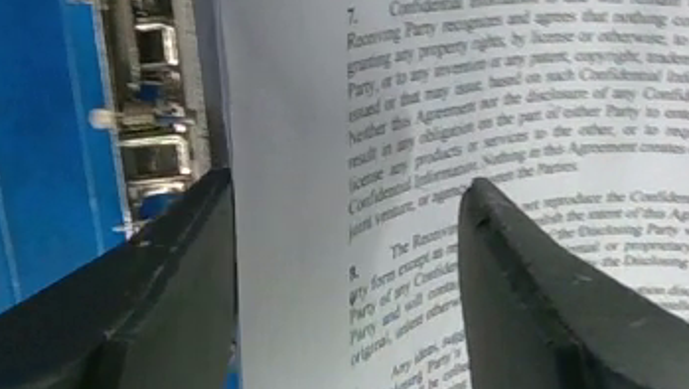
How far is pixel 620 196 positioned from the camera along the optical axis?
19.8 cm

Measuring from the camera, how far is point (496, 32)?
175 millimetres

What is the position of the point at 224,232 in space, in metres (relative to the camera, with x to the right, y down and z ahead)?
(-0.018, 0.005, 0.131)

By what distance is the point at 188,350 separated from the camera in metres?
0.10

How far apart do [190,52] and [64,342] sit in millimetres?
92

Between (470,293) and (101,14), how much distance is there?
0.09m

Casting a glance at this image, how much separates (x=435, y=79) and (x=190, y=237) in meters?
0.08

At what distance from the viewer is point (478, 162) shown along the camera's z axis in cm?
18.7

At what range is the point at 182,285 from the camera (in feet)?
0.33

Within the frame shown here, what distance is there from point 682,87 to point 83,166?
130 mm

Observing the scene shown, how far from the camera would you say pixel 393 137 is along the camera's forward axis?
176 mm

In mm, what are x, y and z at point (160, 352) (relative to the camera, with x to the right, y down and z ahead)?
(-19, 16, 89)

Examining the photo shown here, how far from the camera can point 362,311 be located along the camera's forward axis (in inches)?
7.47

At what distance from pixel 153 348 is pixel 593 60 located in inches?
5.08

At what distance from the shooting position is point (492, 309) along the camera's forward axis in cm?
10.6

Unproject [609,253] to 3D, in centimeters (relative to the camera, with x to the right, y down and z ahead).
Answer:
(6.2, 1.3, 20.3)

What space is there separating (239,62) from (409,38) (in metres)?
0.04

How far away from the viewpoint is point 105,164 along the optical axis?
181 millimetres
